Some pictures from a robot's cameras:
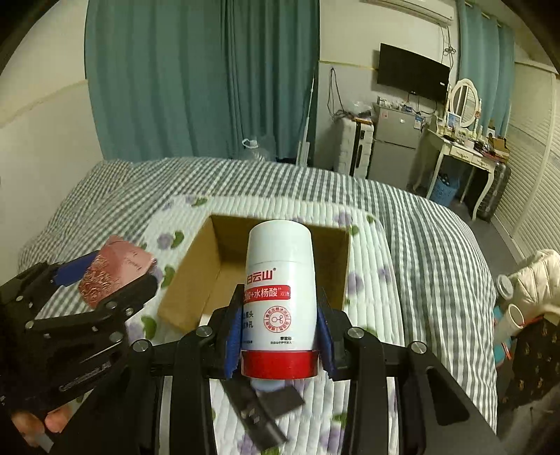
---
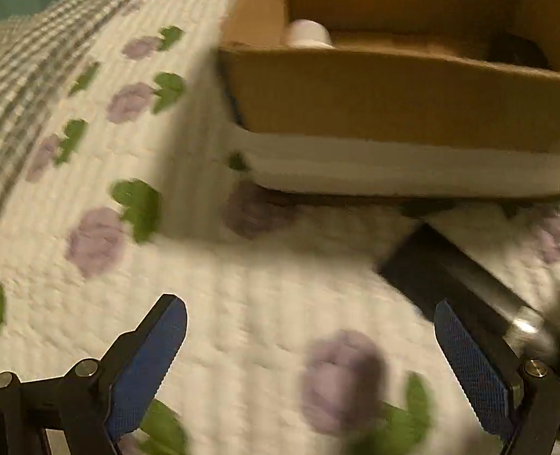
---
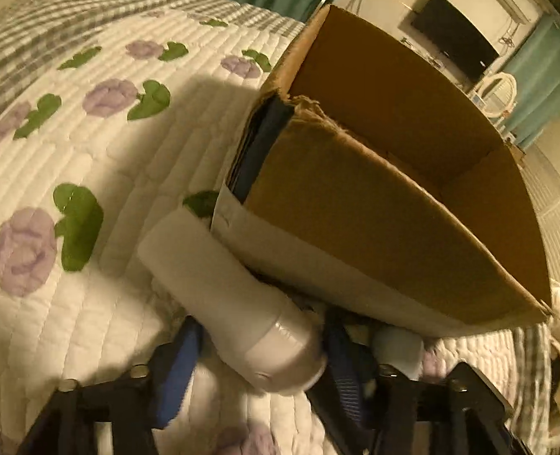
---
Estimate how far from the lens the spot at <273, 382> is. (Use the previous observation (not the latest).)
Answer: 135 mm.
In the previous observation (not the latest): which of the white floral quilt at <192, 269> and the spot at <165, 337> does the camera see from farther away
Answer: The white floral quilt at <192, 269>.
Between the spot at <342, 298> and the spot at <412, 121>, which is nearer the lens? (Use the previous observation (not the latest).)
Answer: The spot at <412, 121>.
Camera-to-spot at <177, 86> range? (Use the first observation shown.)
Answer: 1145 mm.
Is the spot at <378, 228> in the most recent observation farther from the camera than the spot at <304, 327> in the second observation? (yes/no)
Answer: No.
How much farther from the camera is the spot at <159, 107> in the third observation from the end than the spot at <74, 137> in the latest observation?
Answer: 962 mm.
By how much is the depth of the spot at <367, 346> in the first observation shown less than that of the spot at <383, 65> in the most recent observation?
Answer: 109 mm.
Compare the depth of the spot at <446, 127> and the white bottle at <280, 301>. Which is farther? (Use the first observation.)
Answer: The spot at <446, 127>.
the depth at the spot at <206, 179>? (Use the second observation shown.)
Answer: 199 mm.
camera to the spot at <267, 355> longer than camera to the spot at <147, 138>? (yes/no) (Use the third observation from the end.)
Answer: No.
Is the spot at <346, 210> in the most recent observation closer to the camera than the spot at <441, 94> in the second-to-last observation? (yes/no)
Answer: Yes.
